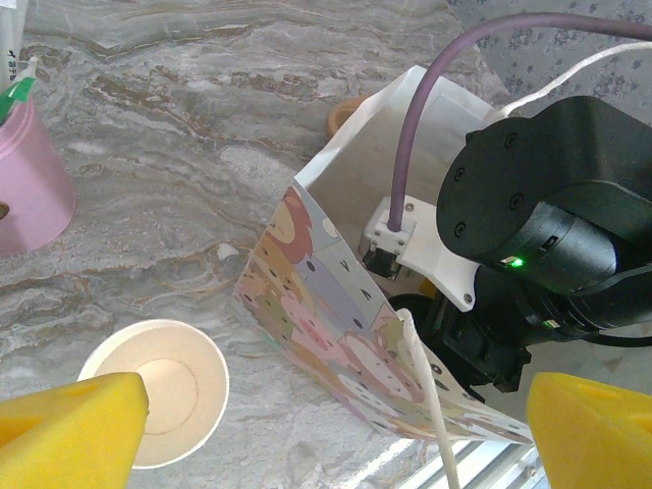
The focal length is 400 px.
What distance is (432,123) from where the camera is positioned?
244mm

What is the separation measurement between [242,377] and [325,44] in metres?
0.484

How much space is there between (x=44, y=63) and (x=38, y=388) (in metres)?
0.342

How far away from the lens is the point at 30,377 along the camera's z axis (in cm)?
32.8

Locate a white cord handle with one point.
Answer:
(433,409)

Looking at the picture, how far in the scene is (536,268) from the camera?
0.492ft

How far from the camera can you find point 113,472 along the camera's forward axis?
8.1cm

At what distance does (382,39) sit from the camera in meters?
0.646

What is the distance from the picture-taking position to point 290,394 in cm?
39.4

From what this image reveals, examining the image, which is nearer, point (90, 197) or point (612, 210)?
point (612, 210)

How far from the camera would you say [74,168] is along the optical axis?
40.2 centimetres

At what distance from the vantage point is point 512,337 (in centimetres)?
22.8

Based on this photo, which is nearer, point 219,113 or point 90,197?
point 90,197

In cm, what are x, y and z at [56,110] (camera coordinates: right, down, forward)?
(-29.0, -14.2, 41.8)

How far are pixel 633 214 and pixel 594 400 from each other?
0.278 feet

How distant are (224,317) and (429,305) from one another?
21.9cm

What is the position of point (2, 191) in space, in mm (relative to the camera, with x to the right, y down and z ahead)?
(-230, -38, 277)
